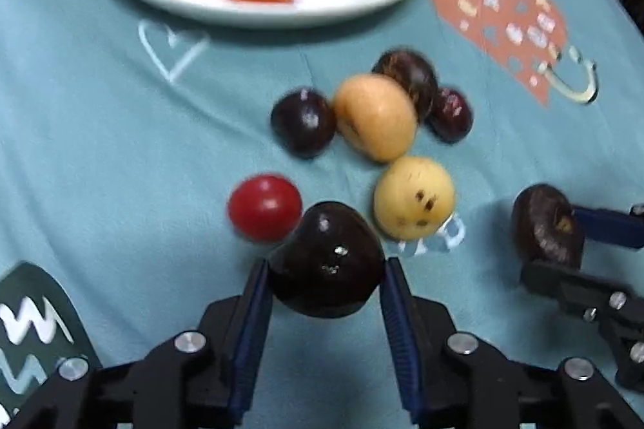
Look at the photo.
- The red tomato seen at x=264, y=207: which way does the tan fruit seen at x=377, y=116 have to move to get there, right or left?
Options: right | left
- left
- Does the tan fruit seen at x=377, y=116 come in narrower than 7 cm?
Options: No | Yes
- Yes
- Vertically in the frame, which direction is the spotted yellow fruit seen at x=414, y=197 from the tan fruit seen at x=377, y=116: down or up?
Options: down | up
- down
